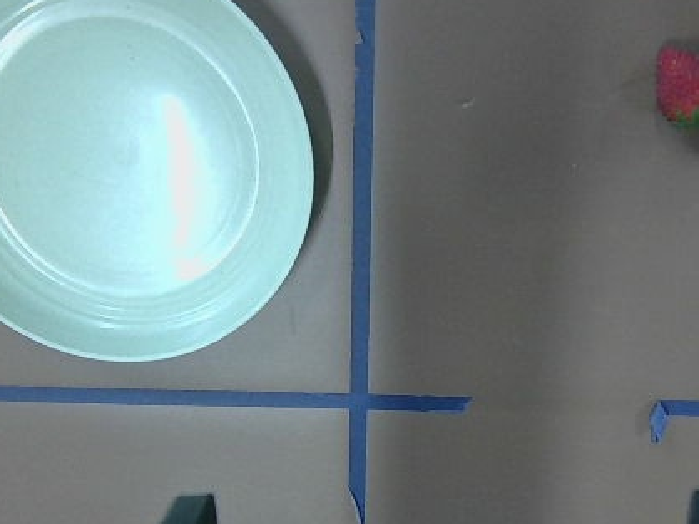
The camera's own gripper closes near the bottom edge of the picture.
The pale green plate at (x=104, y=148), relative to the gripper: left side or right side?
Left

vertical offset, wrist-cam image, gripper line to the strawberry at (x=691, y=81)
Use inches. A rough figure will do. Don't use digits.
Four inches up

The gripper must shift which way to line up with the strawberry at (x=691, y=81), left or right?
Right

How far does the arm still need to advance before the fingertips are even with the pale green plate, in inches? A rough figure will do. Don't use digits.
Ten inches

